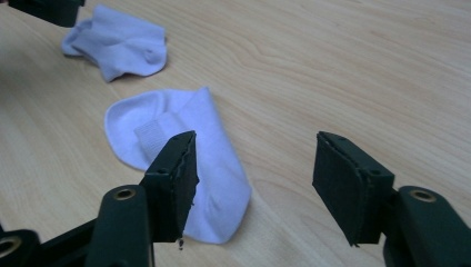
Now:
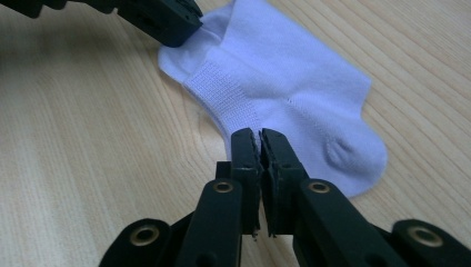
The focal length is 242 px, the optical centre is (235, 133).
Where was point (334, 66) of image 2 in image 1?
[146, 28]
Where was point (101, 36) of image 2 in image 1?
[26, 45]
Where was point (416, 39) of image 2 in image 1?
[196, 15]
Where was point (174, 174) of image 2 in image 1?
[72, 86]
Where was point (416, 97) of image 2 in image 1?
[191, 36]
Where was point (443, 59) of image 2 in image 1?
[207, 20]
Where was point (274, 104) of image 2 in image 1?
[119, 48]
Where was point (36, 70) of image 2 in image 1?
out of view
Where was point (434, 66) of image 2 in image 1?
[202, 23]
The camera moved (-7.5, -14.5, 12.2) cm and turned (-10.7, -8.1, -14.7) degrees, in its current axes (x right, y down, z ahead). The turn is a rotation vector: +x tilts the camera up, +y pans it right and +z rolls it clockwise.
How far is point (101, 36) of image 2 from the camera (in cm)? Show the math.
In image 1: (26, 45)
Lens distortion: small
Corrected for the turn = (26, 45) rotated by (10.7, 8.1, 14.7) degrees = (95, -46)
Shift in y = -46 − 36 = -82 px
Pixels from centre = -46 − 133 = -179 px
Depth = (focal length × move down − pixels from centre × move ahead) / shift = (242 × (-14.5) − (-179) × 12.2) / (-82) = (-3509 − (-2183.8)) / (-82) = -1325.2 / (-82) = 16.2 cm
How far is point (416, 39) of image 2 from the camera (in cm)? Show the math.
In image 1: (196, 15)
Lens distortion: small
Corrected for the turn = (196, 15) rotated by (10.7, 8.1, 14.7) degrees = (269, -49)
Shift in x = 269 − 416 = -147 px
Pixels from centre = 269 − 235 = 34 px
Depth = (focal length × move right − pixels from centre × move ahead) / shift = (242 × (-7.5) − 34 × 12.2) / (-147) = (-1815 − 414.8) / (-147) = -2229.8 / (-147) = 15.2 cm
